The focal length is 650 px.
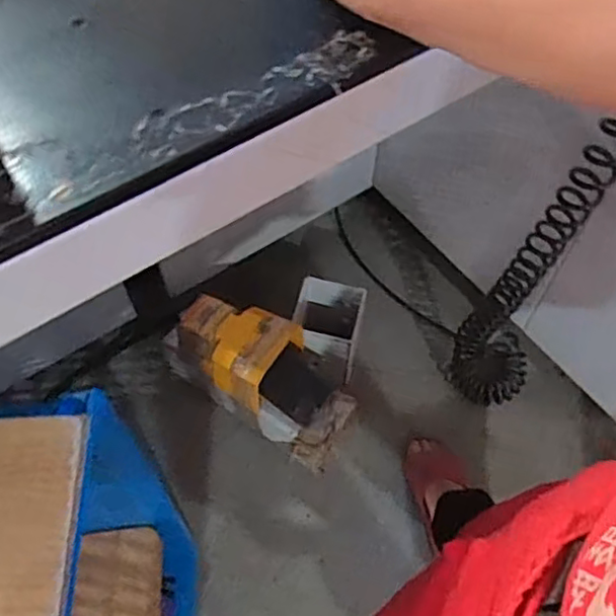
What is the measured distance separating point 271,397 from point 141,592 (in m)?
0.359

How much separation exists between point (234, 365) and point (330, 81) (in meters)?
0.759

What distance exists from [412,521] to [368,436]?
0.596 ft

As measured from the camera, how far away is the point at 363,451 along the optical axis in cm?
128.1

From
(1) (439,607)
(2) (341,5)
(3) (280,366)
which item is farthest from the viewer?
(3) (280,366)

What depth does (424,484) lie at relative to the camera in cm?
119.8

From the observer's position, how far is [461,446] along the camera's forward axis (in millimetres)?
1295

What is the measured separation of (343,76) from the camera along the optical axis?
395mm

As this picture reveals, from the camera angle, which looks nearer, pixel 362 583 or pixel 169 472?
pixel 362 583

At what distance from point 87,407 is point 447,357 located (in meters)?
0.944

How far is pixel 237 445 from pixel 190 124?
0.991 metres

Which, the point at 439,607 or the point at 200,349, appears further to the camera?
the point at 200,349

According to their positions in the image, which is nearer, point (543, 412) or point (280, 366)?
point (280, 366)

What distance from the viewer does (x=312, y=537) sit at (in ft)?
3.916

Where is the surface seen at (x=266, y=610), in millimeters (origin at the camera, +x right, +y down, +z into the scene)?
(-72, 528, 1131)

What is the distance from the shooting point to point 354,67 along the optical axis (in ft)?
1.304

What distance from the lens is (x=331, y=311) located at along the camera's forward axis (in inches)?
53.14

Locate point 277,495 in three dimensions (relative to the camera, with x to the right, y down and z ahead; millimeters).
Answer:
(-59, 358, 1234)

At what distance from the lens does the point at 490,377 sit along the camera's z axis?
1.355 m

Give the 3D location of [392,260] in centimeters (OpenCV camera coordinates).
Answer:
(19.8, -11.0, 151.5)

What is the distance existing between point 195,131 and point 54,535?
33.9 centimetres

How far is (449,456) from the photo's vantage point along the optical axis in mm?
1218

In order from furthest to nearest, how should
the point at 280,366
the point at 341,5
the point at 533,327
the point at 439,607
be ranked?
the point at 533,327 > the point at 280,366 > the point at 439,607 > the point at 341,5
